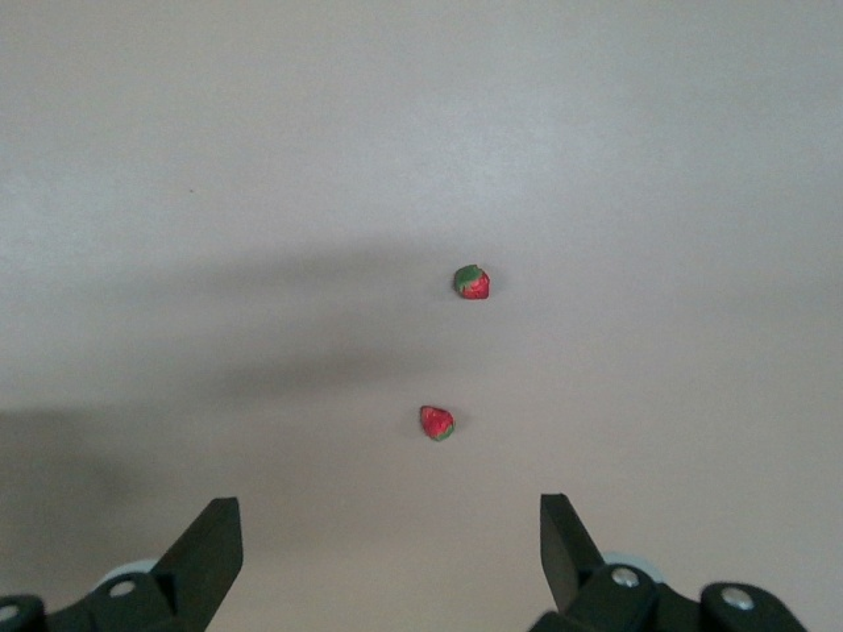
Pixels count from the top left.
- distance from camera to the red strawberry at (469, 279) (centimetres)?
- 49.0 centimetres
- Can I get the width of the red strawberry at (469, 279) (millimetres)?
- 33 millimetres
